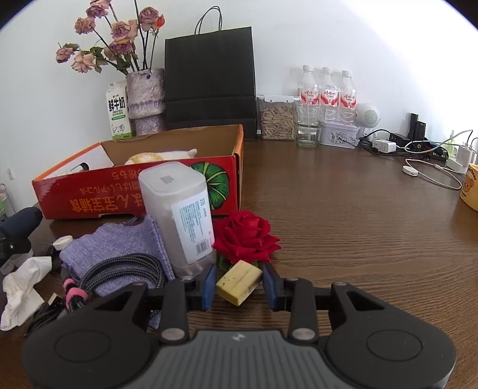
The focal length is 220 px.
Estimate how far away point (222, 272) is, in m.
0.188
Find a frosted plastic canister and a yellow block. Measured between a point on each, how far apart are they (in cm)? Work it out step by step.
Frosted plastic canister: at (173, 189), depth ≈ 15.0 cm
Yellow block: at (243, 277), depth ≈ 14.8 cm
Gap in the image plane ≈ 7.7 cm
Depth gap = 15.0 - 14.8 = 0.2 cm
Total distance = sqrt(gap in the image plane^2 + depth gap^2) = sqrt(7.7^2 + 0.2^2) = 7.7 cm
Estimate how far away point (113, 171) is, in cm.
22.5
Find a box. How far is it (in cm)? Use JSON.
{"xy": [105, 187], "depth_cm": 23.6}
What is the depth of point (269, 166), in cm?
41.2
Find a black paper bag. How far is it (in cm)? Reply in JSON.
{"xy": [209, 76], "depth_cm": 51.4}
